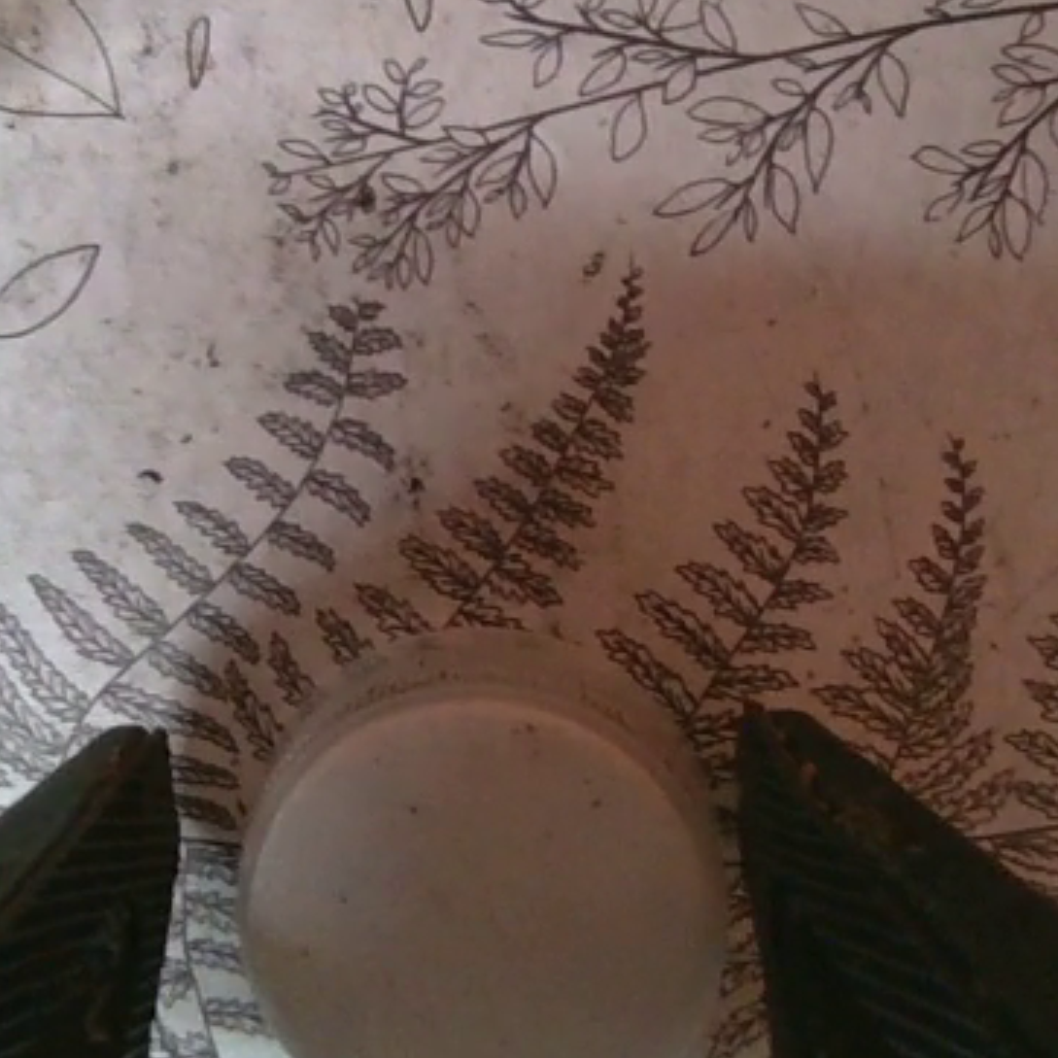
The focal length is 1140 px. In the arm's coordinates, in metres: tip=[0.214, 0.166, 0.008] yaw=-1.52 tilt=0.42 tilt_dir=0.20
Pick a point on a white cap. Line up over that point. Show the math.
White cap: at (485, 913)
Going straight down, the gripper lands at: (456, 775)
Error right in the image: about 0.003 m
Error up in the image: about -0.007 m
Image right, in the arm's axes = (cos(yaw), sin(yaw)) = (cos(-1.52), sin(-1.52)) = (0.051, -0.999)
Image up, in the arm's axes = (-sin(yaw), cos(yaw)) = (0.999, 0.051)
Move = error right * image right + error up * image up = 0.003 * (0.051, -0.999) + (-0.007) * (0.999, 0.051) = (-0.007, -0.003) m
New position = tip + move = (0.214, 0.166) + (-0.007, -0.003) = (0.207, 0.163) m
Distance to move = sqrt((-0.007)^2 + (-0.003)^2) = 0.008 m
Lined up to begin with (within 0.02 m)? 0.008 < 0.02, so yes
